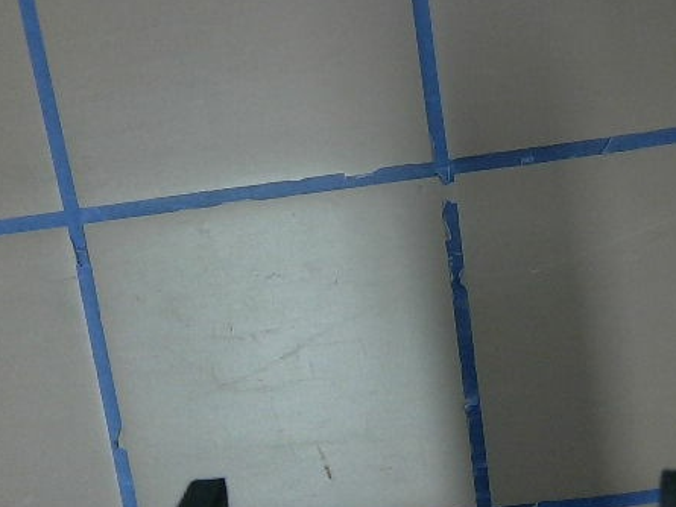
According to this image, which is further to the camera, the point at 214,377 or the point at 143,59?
the point at 214,377

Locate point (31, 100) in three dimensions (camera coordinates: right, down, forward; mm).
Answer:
(-193, -97, 455)

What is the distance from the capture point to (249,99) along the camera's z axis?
44.4cm

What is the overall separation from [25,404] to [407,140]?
31.3 centimetres

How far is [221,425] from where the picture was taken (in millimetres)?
486

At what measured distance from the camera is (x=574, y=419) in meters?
0.468

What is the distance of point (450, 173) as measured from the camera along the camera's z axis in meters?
0.444

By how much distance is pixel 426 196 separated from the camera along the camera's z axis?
17.61 inches

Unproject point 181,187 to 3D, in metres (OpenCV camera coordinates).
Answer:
(-0.100, -0.043, 0.458)

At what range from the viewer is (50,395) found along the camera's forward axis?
49.1 cm

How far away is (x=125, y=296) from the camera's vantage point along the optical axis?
0.474 meters

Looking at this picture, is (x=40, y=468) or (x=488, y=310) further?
(x=40, y=468)

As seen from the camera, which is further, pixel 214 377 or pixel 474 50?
pixel 214 377

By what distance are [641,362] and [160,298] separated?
32.2cm

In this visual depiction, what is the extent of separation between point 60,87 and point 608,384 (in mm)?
404

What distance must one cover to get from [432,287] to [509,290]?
51 millimetres

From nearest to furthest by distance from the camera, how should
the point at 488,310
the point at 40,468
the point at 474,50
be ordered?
the point at 474,50, the point at 488,310, the point at 40,468

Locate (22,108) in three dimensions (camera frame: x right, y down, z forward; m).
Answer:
(-0.199, -0.092, 0.456)

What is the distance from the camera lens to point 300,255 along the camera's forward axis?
18.14 inches

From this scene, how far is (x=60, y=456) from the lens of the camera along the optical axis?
499 millimetres

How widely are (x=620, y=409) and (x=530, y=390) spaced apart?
0.062 metres

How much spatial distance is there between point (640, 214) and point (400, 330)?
17.2 cm

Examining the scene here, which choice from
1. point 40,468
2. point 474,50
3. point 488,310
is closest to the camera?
point 474,50
